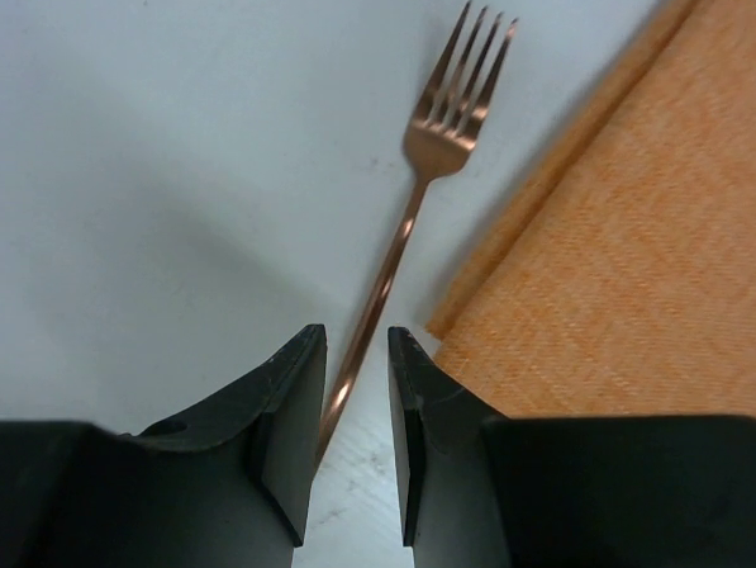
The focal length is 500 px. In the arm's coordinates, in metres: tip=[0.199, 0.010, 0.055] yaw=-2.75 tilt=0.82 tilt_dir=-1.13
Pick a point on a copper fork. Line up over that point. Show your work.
Copper fork: at (442, 131)
Spot straight below the gripper: (374, 312)
Error right in the picture ≈ 0.026 m
Error up in the picture ≈ 0.069 m
Picture right, in the arm's axes = (cos(yaw), sin(yaw)) = (cos(-2.75), sin(-2.75)) = (-0.924, -0.382)
Picture up, in the arm's axes = (-sin(yaw), cos(yaw)) = (0.382, -0.924)
Move = error right * picture right + error up * picture up = 0.026 * (-0.924, -0.382) + 0.069 * (0.382, -0.924) = (0.002, -0.074) m
New position = tip + move = (0.199, 0.010) + (0.002, -0.074) = (0.201, -0.064) m
Distance to move = sqrt(0.002^2 + (-0.074)^2) = 0.074 m
Already lined up (within 0.02 m)? 0.074 >= 0.02, so no
